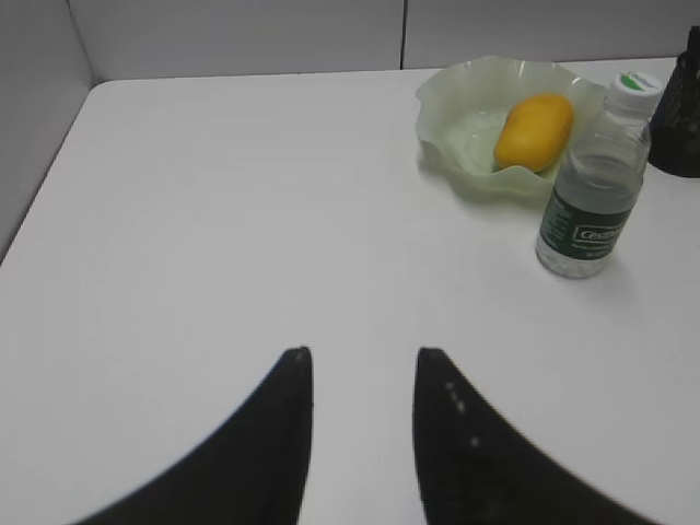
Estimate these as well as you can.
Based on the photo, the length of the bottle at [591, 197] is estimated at 0.170m.
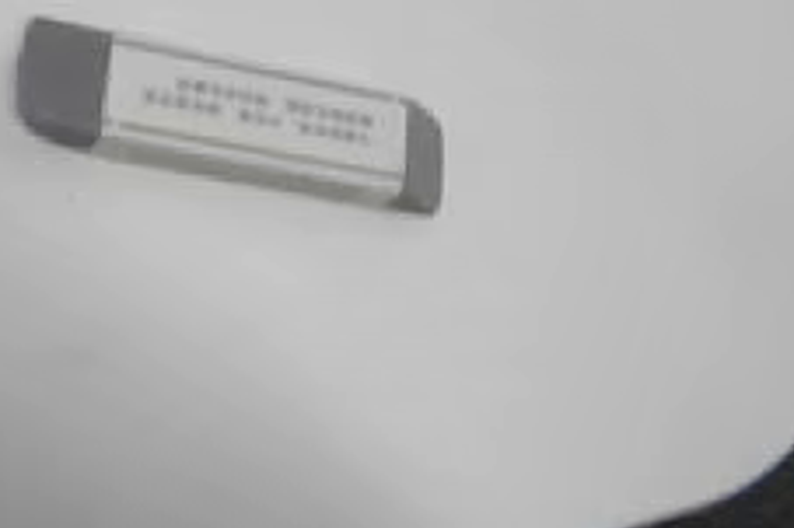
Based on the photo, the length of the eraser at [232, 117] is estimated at 0.064m.
